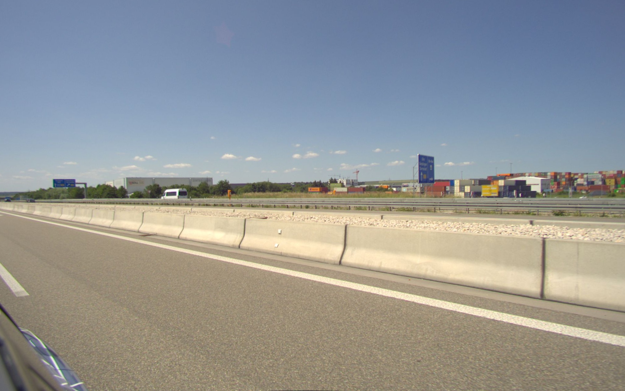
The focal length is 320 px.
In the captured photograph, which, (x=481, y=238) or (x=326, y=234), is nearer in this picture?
(x=481, y=238)

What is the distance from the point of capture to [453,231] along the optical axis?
5.84 meters

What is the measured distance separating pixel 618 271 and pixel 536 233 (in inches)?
57.1

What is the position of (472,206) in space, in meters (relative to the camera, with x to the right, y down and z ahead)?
(11.26, 0.82, 22.23)

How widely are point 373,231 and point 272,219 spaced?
4.24m

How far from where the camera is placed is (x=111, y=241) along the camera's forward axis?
436 inches

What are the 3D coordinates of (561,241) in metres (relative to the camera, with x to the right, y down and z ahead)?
(3.59, 0.65, 4.60)

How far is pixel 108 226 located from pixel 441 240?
16.1 meters

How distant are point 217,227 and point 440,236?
22.4 feet

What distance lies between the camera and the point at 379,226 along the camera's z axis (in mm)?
7396

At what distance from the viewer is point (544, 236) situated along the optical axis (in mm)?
5032

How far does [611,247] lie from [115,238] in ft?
44.0

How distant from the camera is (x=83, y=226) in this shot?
55.8ft

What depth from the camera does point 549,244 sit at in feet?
15.5

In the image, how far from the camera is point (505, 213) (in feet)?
71.7

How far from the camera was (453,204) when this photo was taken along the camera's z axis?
904 inches

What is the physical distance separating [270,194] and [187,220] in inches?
1925

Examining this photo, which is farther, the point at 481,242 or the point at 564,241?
the point at 481,242

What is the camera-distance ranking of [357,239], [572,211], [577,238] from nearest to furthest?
[577,238] → [357,239] → [572,211]

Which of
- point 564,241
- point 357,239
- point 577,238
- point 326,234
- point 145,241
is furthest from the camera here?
point 145,241

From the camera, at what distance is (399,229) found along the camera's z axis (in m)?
6.21

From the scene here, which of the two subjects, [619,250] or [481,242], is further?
[481,242]

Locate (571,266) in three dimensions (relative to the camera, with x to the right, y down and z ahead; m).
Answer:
(3.64, 0.96, 4.48)
